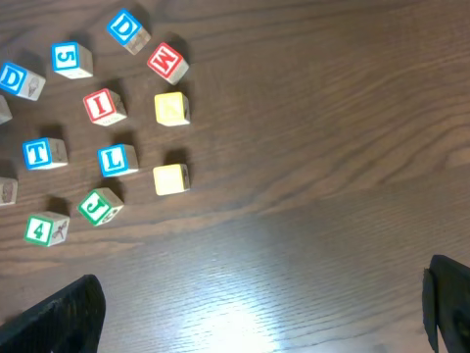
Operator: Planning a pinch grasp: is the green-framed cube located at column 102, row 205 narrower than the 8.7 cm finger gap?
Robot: Yes.
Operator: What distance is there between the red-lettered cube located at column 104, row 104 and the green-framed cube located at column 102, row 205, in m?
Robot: Roughly 0.111 m.
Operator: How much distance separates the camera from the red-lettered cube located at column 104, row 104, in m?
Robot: Roughly 0.349 m.
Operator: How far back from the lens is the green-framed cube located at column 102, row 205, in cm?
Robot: Roughly 35.0 cm.
